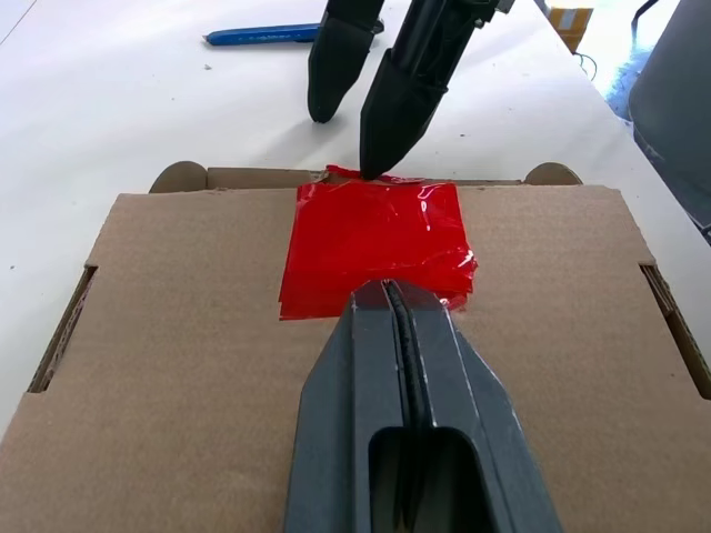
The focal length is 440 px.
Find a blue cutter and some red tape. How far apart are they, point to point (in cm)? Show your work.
Blue cutter: pixel (291, 33), depth ≈ 32.2 cm
Red tape: pixel (372, 228), depth ≈ 11.6 cm
Difference across the image ≈ 17.3 cm
Depth difference = 32.2 − 11.6 = 20.6 cm
Total distance = √(difference across the image² + depth difference²) = √(17.3² + 20.6²) = 26.9 cm
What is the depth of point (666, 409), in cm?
9.1
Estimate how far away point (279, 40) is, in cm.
32.9
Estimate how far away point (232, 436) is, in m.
0.087
